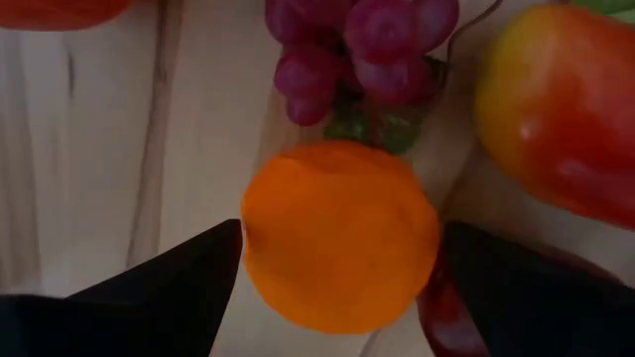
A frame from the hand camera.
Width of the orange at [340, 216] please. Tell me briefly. The breadth of the orange at [340, 216] is about 6 cm.
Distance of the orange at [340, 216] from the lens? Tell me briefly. The z-distance from the camera to the orange at [340, 216] is 9 cm.
